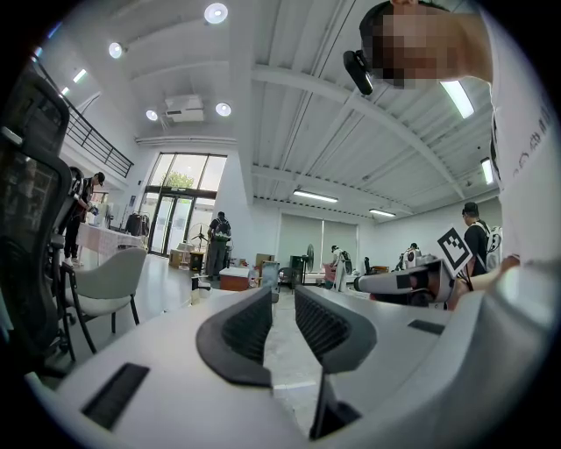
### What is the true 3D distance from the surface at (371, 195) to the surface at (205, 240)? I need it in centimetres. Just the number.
501.4

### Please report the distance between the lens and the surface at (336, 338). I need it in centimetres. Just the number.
5.7

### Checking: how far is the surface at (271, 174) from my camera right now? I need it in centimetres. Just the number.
269.0

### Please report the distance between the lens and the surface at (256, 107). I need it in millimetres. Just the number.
1331

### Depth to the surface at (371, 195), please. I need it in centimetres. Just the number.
321.4

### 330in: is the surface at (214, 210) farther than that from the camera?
No.

